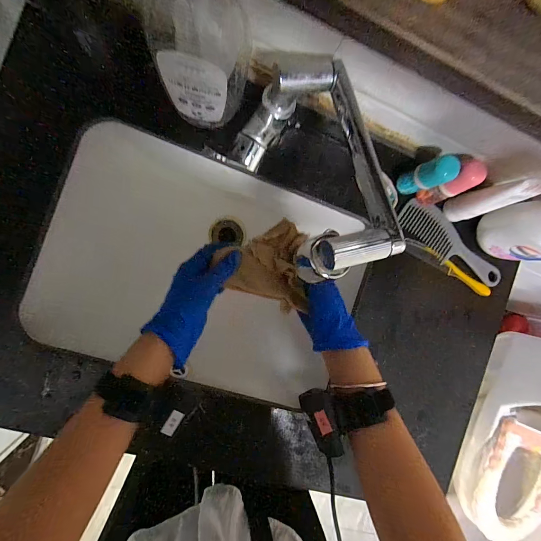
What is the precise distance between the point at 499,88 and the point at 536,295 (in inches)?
54.42

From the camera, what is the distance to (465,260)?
1.568ft

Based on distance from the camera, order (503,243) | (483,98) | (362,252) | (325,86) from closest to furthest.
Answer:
1. (483,98)
2. (362,252)
3. (325,86)
4. (503,243)

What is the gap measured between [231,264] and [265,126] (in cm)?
17.3

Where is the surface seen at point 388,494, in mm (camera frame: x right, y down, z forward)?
(122, 233, 307)

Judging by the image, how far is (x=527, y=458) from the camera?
3.443ft

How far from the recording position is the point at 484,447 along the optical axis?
1.01 meters

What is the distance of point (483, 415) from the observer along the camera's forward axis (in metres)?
1.03

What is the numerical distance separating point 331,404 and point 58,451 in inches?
10.93

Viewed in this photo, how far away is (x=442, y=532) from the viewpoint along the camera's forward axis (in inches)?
10.89

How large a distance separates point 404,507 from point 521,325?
4.321 feet

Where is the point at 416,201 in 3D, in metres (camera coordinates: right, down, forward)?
(0.221, -0.105, 0.449)

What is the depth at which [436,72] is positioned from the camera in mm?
133

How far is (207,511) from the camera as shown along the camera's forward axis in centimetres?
39.6

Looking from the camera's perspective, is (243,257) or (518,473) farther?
(518,473)

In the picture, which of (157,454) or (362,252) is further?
(157,454)

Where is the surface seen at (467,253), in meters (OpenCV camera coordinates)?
(0.314, -0.027, 0.474)

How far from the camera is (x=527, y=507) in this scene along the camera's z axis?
103.3 centimetres

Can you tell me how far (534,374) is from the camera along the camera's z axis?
36.82 inches

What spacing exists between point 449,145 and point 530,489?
1320 millimetres

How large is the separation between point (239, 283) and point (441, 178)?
0.30m

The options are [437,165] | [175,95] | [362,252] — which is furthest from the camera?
[437,165]
